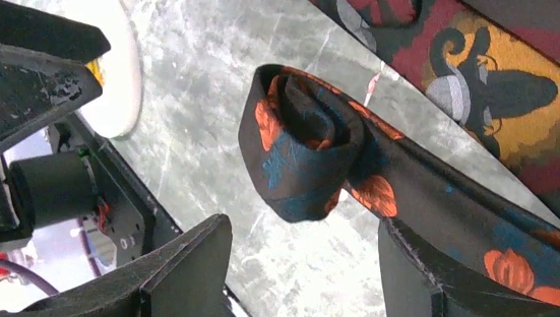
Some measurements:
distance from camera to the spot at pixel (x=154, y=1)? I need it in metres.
0.309 m
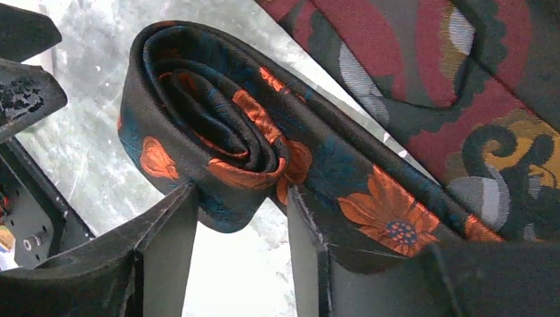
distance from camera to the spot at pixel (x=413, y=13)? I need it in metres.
0.115 m
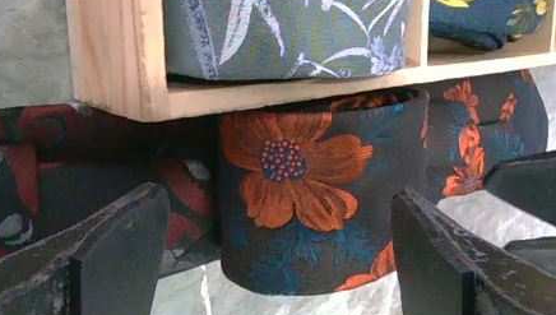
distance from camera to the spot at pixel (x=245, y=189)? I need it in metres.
0.173 m
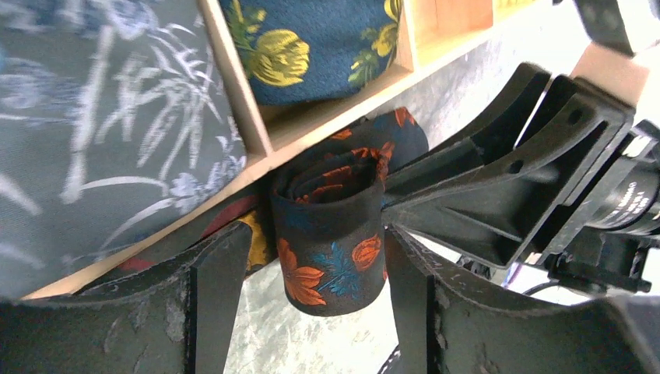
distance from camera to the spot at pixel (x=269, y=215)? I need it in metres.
0.197 m
